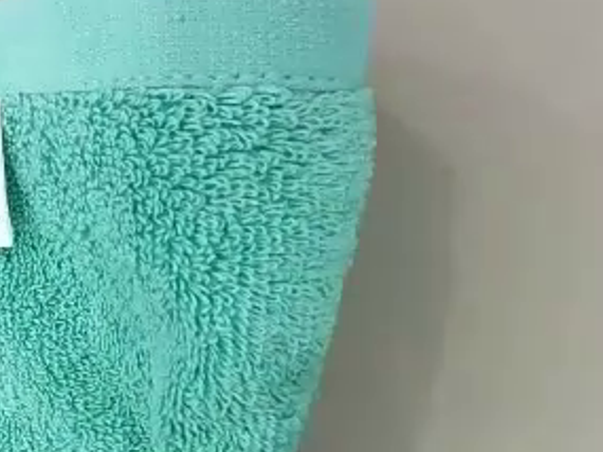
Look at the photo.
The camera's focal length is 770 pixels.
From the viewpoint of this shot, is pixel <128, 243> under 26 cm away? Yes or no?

Yes.

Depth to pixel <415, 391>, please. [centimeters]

Approximately 19.1 cm.

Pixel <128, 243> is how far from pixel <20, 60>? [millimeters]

Approximately 38 mm.

